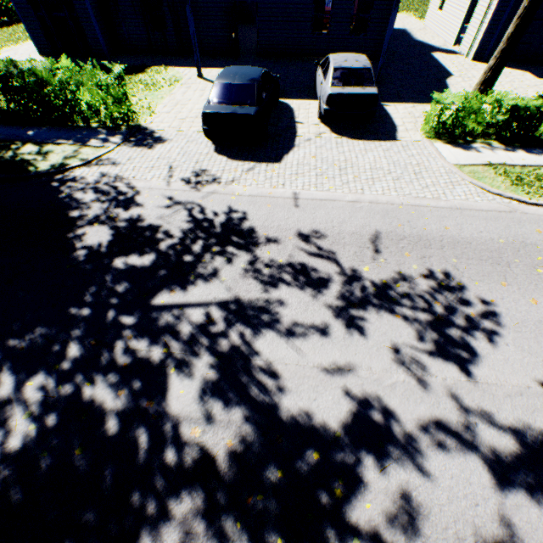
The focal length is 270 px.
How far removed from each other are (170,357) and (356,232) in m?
4.66

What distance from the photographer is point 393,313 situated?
4.91 meters

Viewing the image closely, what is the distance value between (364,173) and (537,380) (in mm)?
5927

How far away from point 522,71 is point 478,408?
60.8 ft

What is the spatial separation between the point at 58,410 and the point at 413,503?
4.89 meters

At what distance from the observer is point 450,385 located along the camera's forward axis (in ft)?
13.5

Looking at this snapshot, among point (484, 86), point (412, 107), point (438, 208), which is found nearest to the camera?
point (438, 208)

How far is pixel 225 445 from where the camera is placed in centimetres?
364

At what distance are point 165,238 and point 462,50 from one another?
813 inches

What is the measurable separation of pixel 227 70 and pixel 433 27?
20.5 m

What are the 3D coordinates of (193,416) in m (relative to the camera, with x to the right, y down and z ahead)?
(-1.12, 2.06, 3.87)

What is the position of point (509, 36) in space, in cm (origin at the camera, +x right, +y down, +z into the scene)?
(716, -708, 816)

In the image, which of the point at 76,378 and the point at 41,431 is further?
the point at 76,378

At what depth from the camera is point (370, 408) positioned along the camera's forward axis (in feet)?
12.9

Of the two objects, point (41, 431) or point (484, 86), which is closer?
point (41, 431)

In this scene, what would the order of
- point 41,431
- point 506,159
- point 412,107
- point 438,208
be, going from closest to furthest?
point 41,431 → point 438,208 → point 506,159 → point 412,107

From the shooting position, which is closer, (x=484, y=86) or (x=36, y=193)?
(x=36, y=193)

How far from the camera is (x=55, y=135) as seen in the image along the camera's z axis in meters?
9.22

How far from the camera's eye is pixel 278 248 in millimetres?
5957

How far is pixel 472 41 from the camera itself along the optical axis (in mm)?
14852

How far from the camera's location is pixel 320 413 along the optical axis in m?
3.89

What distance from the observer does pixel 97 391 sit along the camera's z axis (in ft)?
13.4

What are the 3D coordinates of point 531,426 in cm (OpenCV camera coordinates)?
(362, 216, 378)
